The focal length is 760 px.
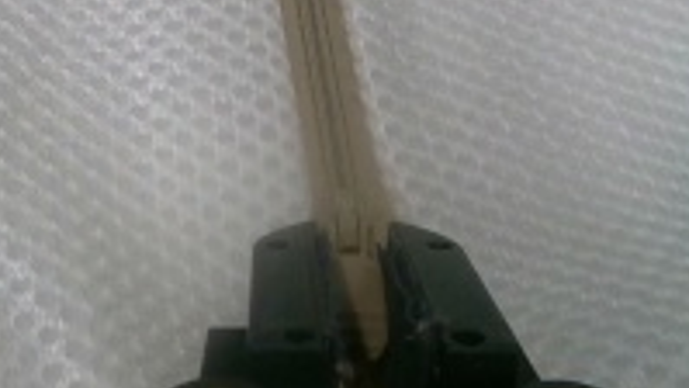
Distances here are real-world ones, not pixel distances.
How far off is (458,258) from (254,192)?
0.114 feet

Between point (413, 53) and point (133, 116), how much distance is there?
0.05 metres

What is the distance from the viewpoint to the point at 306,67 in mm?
124

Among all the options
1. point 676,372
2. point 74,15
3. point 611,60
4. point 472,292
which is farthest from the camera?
point 611,60

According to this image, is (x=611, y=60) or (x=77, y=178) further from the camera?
(x=611, y=60)

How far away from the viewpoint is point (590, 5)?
0.16 m

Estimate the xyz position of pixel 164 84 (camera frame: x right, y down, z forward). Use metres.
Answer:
(-0.029, -0.018, 0.121)

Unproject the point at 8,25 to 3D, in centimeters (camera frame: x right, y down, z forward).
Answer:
(-5.7, -2.8, 12.4)

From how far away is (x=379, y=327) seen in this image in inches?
3.88

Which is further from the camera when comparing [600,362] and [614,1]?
[614,1]

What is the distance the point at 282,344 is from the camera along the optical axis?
0.07m

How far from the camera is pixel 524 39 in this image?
0.498 ft

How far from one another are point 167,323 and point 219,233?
0.052ft

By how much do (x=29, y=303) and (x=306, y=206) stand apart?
0.137ft

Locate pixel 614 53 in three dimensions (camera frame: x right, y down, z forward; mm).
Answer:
(52, -27, 154)

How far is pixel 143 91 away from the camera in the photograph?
0.395 feet

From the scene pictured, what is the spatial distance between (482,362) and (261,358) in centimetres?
2.2

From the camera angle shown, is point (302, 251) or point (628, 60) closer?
point (302, 251)

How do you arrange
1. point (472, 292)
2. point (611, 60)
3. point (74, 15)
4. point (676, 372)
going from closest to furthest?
point (472, 292)
point (676, 372)
point (74, 15)
point (611, 60)

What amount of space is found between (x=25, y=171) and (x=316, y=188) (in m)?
0.04

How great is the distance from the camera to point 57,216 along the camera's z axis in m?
0.11

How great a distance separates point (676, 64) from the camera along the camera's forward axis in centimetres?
15.5

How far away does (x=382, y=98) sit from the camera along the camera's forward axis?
12.6 cm
